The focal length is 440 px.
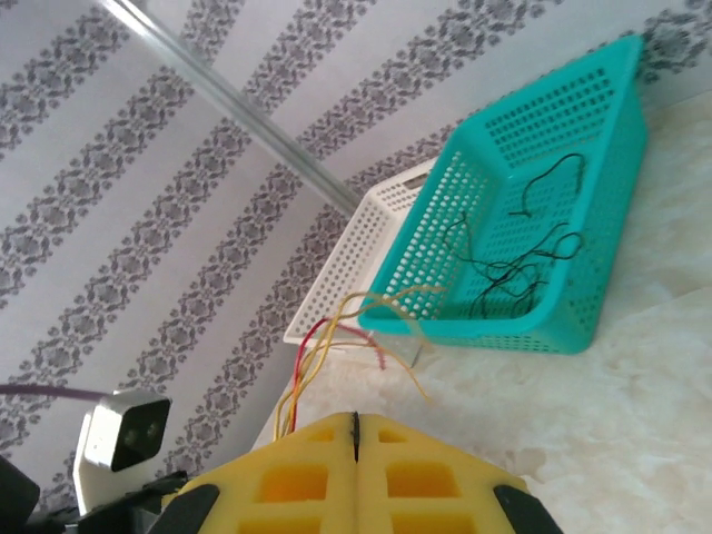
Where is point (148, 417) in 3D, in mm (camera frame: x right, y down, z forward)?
(-132, 93, 276)

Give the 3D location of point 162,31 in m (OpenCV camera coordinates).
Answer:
(-0.346, -0.429, 0.775)

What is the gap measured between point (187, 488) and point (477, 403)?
420 mm

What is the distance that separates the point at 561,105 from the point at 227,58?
1.857ft

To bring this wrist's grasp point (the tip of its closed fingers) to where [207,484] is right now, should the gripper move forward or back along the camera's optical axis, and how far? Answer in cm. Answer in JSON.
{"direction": "back", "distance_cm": 2.8}

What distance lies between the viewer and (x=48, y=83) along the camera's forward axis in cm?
69.9

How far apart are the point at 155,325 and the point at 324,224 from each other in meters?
0.393

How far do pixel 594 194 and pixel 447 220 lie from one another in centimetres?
25.3

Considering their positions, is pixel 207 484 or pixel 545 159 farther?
pixel 545 159

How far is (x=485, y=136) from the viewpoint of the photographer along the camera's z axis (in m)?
0.613

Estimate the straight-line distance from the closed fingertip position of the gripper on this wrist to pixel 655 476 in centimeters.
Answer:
30.0

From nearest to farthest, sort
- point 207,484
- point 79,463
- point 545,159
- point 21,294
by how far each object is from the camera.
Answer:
point 207,484, point 79,463, point 545,159, point 21,294

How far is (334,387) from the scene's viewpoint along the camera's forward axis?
2.203 ft

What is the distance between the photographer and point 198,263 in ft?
2.632

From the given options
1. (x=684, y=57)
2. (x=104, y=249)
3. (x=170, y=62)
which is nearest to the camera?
(x=684, y=57)

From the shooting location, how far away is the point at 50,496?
2.153 ft

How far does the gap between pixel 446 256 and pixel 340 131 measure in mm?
358

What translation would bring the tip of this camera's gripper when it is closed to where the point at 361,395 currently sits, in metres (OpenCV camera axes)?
(0.006, 0.136, 0.512)

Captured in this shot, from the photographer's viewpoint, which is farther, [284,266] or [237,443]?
[284,266]

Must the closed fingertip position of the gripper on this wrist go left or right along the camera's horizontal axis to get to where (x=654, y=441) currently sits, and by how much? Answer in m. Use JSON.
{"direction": "right", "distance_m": 0.209}

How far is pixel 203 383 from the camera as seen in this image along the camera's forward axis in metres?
0.786

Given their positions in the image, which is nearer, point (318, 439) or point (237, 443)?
point (318, 439)

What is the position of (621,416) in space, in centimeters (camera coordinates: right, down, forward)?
(20.2, 11.1, 33.1)

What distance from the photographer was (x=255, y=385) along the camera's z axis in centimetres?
83.6

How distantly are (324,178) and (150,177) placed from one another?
1.115 feet

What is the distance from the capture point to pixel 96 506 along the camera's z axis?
0.262m

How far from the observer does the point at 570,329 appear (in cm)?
35.4
